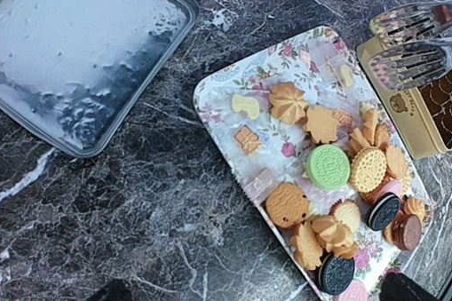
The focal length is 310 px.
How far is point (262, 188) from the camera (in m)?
0.253
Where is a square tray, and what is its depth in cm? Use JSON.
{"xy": [73, 37], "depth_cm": 22.3}
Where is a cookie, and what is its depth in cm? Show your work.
Pixel: (330, 166)
Opposite edges: (328, 144), (328, 191)
Apparent span = 191 − 144 = 47 px
Physical span ≈ 4.5 cm
Distance = focal length × physical span ÷ apparent span = 310 × 4.5 ÷ 47 = 29.7 cm
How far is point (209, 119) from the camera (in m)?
0.262
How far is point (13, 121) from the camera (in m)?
0.188
